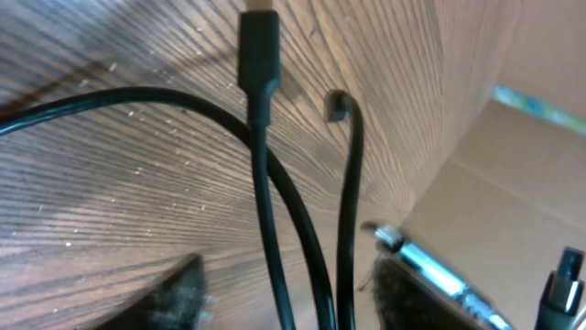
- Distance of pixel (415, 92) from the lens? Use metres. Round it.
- 0.35 metres
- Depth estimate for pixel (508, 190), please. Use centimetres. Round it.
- 80 centimetres
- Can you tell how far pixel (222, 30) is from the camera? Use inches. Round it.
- 5 inches
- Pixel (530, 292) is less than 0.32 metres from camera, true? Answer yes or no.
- no
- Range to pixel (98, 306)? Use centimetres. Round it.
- 16 centimetres
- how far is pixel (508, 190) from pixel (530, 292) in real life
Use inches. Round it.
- 10 inches
